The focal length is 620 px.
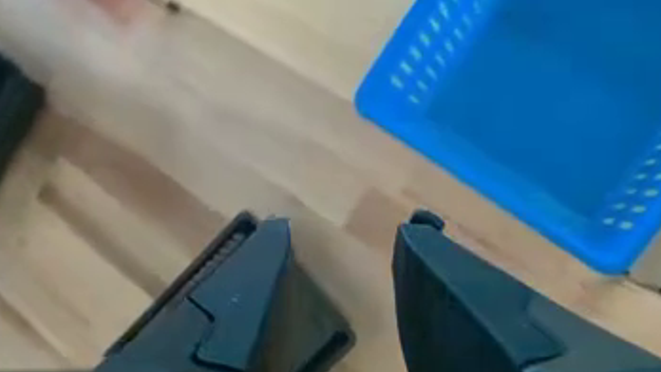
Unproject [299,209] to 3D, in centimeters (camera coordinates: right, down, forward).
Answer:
(-2.4, 1.7, 46.3)

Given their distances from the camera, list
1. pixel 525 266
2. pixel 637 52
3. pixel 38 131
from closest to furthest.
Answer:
pixel 637 52 < pixel 525 266 < pixel 38 131

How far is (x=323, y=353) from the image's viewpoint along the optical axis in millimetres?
430

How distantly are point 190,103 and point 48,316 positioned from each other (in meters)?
0.219

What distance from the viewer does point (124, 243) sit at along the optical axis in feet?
1.645

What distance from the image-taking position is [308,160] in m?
0.465

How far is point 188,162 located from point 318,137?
110 millimetres

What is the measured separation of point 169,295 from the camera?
0.432m

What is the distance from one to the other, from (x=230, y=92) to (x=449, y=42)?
0.252 metres

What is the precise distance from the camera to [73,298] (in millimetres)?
510

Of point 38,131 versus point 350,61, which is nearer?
point 350,61

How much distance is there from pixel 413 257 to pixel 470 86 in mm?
209

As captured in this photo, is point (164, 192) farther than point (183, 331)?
Yes

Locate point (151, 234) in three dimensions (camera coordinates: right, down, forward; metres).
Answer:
(-0.146, 0.039, 0.495)

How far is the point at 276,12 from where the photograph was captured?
32.0 centimetres

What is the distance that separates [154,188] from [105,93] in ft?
0.327

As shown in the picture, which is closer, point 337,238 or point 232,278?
point 232,278

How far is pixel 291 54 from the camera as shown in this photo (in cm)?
31.5

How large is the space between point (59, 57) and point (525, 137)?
1.415 feet

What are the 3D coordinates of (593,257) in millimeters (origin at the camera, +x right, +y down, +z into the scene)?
(88, 24, 215)

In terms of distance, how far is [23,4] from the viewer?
1.821 ft

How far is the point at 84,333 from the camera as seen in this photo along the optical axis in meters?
0.504

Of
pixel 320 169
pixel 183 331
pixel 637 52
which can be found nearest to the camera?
pixel 183 331
